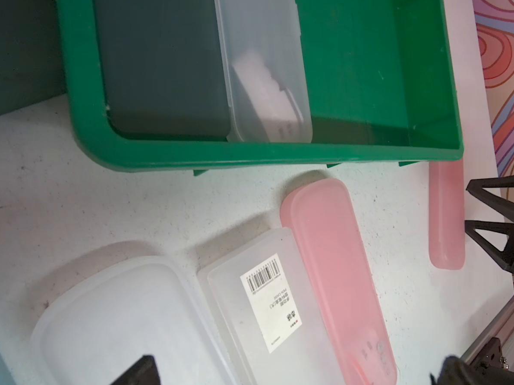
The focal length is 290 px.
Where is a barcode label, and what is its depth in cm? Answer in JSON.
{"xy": [265, 284], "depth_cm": 19.9}
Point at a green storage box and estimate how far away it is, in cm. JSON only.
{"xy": [369, 0], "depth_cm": 34.8}
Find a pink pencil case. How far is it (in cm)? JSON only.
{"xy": [316, 208], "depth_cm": 24.8}
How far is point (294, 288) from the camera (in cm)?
21.5
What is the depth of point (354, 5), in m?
0.328
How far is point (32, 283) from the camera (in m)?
0.143
